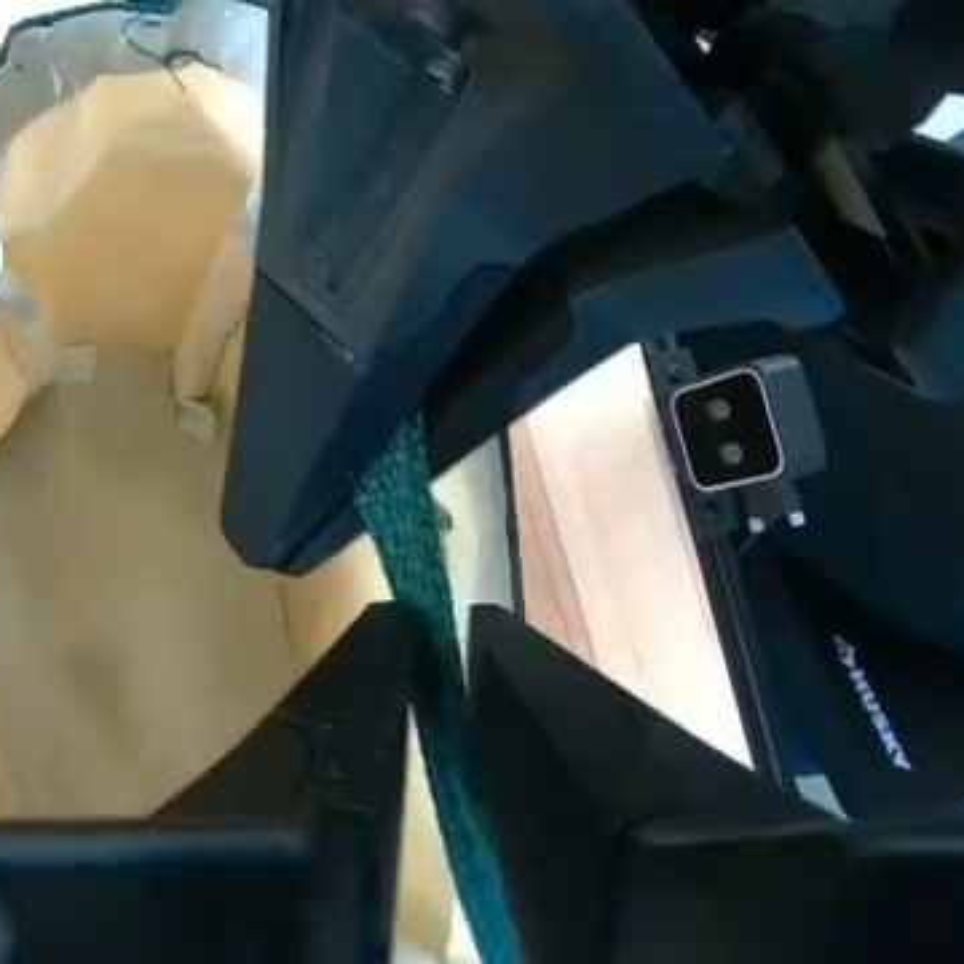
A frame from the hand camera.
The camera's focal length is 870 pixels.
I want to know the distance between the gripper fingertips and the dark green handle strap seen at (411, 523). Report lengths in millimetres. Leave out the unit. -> 16
